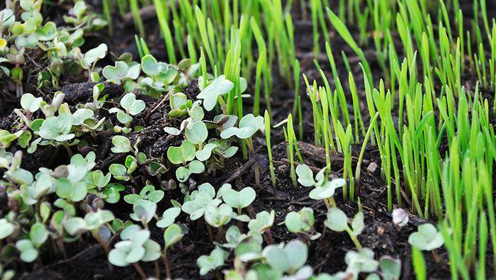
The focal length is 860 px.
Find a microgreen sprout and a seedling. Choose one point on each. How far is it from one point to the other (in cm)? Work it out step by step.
Microgreen sprout: pixel (319, 183), depth ≈ 34.6 cm
Seedling: pixel (90, 225), depth ≈ 32.1 cm
Offset in the image plane ≈ 8.8 cm
Depth offset = 34.6 - 32.1 = 2.5 cm
Straight-line distance = √(offset in the image plane² + depth offset²) = √(8.8² + 2.5²) = 9.1 cm
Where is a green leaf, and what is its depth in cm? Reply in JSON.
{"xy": [287, 256], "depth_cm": 30.7}
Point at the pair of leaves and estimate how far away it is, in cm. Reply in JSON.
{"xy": [342, 222], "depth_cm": 33.0}
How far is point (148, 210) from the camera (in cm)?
33.7
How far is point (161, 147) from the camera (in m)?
0.374
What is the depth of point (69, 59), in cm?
41.7
